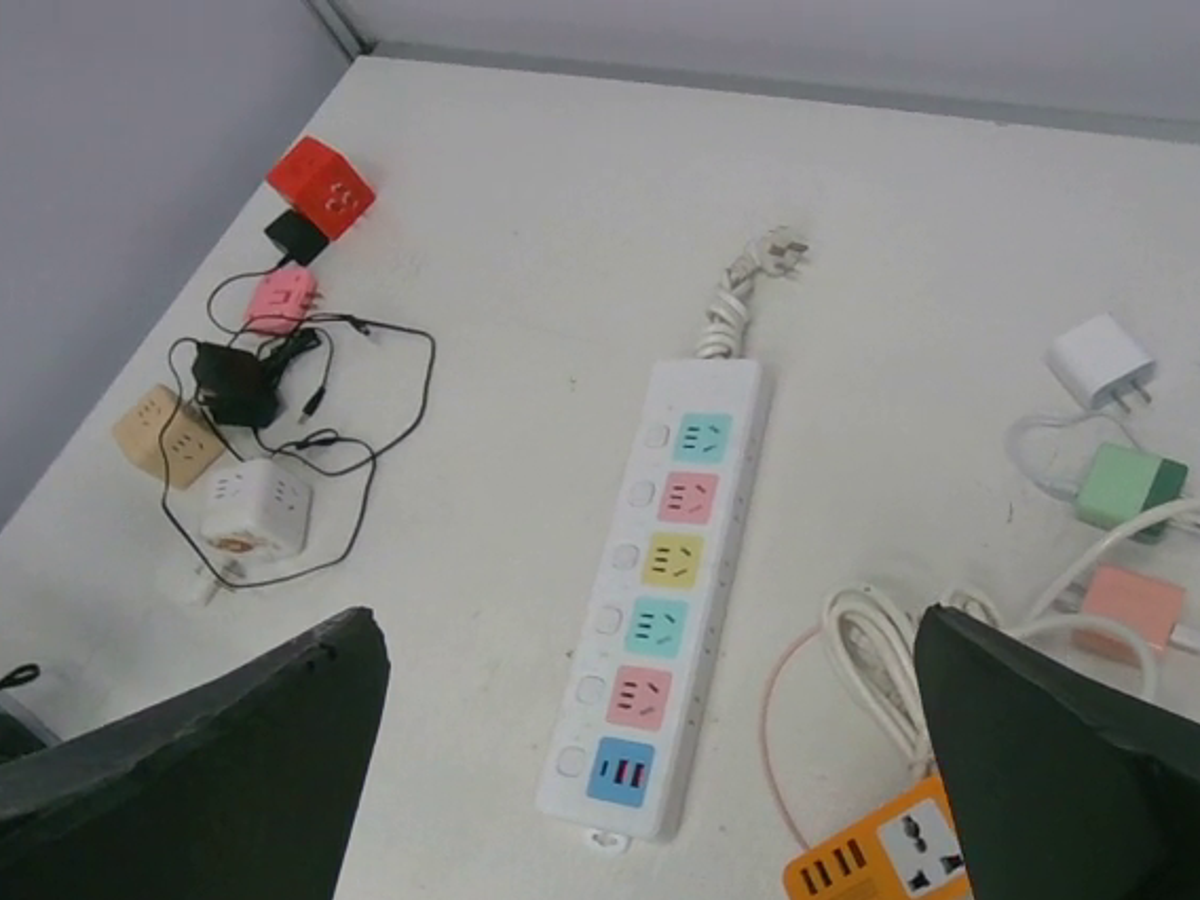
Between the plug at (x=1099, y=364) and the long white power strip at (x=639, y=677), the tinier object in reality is the plug.
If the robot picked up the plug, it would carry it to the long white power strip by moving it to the left in the frame.
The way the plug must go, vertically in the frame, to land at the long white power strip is down.
